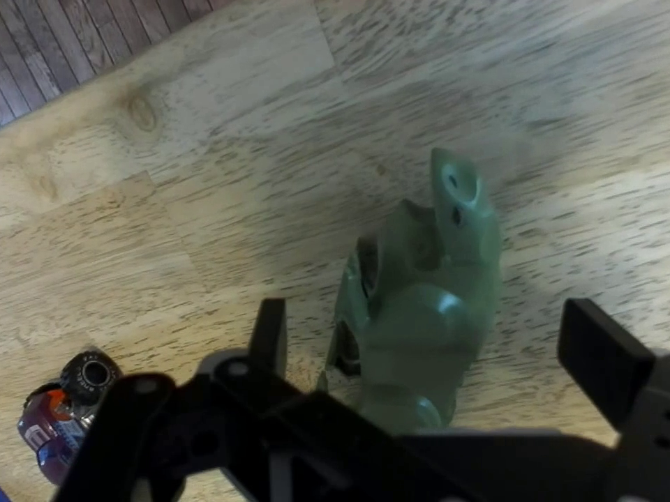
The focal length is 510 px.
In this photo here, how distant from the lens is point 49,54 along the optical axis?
4.270 ft

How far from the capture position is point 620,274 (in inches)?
7.76

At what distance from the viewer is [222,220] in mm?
231

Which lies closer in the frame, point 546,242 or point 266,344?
point 266,344

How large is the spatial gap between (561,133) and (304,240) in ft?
0.359

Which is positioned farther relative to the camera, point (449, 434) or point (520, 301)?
point (520, 301)

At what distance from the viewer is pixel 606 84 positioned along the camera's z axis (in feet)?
0.576

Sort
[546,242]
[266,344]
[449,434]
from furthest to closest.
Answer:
[546,242], [266,344], [449,434]

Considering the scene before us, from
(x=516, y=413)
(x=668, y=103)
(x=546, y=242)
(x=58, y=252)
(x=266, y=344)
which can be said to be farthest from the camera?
(x=58, y=252)

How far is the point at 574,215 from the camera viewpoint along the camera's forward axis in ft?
0.635

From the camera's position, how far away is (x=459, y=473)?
82mm

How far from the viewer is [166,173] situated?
0.754 feet

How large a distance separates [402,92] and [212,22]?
8.0 centimetres

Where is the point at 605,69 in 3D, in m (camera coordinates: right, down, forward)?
(0.091, -0.061, 0.174)

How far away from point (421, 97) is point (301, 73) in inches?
1.88

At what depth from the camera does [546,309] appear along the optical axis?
209 mm

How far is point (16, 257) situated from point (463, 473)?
0.879 feet

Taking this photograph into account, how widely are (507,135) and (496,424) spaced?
0.430 ft

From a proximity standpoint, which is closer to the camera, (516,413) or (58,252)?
(516,413)

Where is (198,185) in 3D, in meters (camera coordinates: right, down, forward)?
(-0.061, -0.029, 0.228)

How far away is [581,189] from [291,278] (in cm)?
12.4

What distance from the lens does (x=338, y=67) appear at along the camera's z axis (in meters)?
0.195

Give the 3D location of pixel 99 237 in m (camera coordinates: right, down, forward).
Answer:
(-0.116, -0.007, 0.252)
